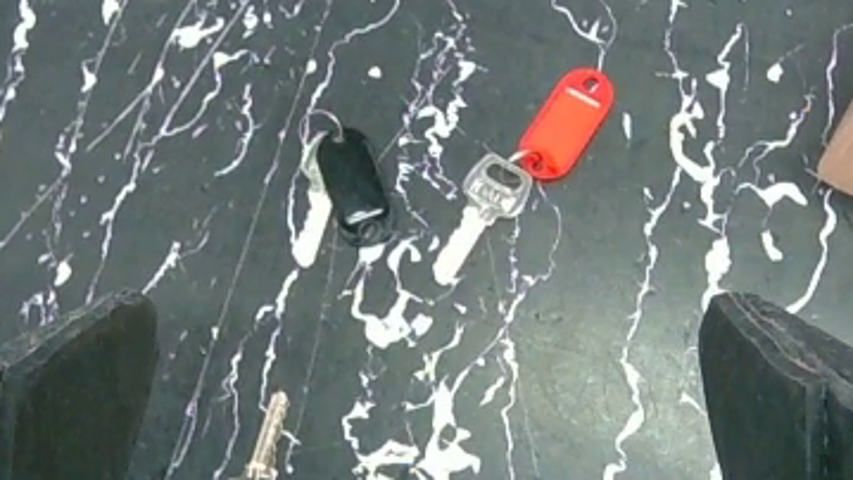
Relative to the gripper in the camera image, which side does the red-tagged key @ (578, 105) leave unoccupied, right or left?
Answer: Left
If the black-tagged key @ (345, 160)'s image x-coordinate (increasing rightward) were mistakenly reported using the red-tagged key @ (578, 105)'s, would the value be too small or too large?
Answer: Too large
